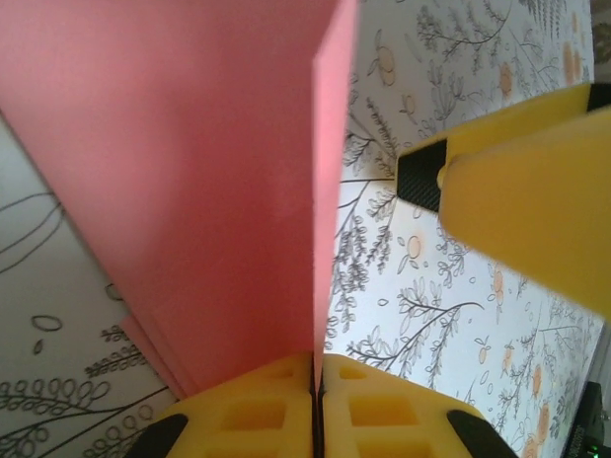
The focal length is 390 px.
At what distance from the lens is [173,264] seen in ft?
0.26

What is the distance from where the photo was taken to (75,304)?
2.66 inches

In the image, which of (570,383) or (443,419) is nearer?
(443,419)

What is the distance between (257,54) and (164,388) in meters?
0.08

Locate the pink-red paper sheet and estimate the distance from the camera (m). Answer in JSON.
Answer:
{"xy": [188, 190], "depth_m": 0.079}

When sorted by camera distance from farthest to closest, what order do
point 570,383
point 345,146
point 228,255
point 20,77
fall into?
point 570,383
point 345,146
point 228,255
point 20,77

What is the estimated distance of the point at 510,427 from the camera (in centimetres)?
22.5

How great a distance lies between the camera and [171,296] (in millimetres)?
78

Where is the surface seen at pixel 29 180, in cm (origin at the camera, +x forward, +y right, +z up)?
(6.3, -4.5, 0.8)

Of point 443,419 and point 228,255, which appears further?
point 228,255

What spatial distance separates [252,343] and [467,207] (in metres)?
0.06

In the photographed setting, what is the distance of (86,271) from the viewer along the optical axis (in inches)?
2.71

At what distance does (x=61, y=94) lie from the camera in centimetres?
6.4

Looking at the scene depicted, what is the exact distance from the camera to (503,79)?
22.2 centimetres

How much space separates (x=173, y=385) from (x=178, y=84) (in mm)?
62

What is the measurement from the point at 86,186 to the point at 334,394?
5.7 cm

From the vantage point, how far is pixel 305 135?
4.03 inches

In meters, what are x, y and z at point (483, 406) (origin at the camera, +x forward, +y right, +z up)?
(0.196, 0.092, -0.092)
